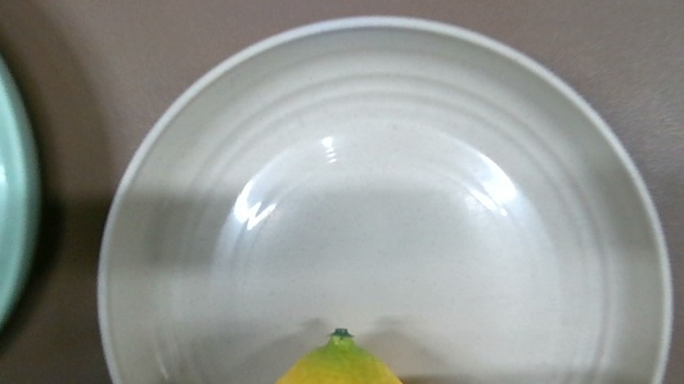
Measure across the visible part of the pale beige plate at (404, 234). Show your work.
Physical size ≈ 19.7 cm
Edges: (101, 260), (671, 307)
Size in the image = √((671 − 101)² + (307 − 260)²) = 572 px
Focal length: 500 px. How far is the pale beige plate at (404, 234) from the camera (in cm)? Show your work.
Distance = focal length × physical size / size in the image = 500 × 19.7 / 572 = 17.2 cm
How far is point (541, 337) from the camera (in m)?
0.184
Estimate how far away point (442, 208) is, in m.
0.183
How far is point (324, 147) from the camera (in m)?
0.181
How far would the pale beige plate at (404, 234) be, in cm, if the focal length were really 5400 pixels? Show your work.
Distance = focal length × physical size / size in the image = 5400 × 19.7 / 572 = 186.0 cm
